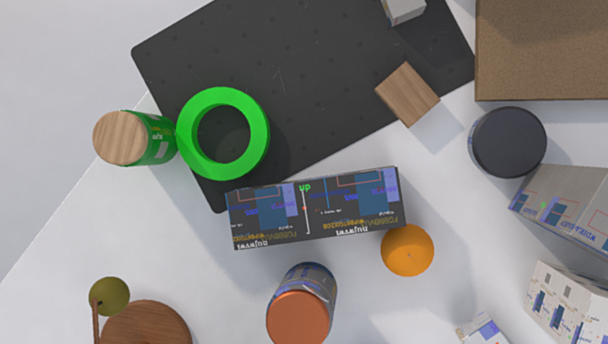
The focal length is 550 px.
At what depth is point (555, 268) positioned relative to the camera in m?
0.62

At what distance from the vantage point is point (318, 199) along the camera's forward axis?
62.3 cm

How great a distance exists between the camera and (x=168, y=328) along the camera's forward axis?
708 millimetres

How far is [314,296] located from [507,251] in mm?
268

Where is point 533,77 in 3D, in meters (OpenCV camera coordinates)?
(0.268, -0.110, 0.643)

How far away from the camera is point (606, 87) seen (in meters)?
0.64

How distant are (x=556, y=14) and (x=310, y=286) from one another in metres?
0.42

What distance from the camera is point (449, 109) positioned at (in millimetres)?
675

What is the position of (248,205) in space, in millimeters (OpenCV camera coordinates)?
(-64, 39, 631)

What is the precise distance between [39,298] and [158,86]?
332mm

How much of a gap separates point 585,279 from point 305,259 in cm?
32.3

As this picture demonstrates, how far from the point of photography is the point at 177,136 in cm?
68.6

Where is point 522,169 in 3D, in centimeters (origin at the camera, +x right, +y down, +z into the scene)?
(25.2, -0.3, 63.5)

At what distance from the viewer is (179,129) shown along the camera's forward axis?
685 mm

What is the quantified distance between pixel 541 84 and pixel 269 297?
422mm

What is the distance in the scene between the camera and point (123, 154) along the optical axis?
593 mm

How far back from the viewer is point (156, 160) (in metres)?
0.66

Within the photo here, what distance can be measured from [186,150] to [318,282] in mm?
235
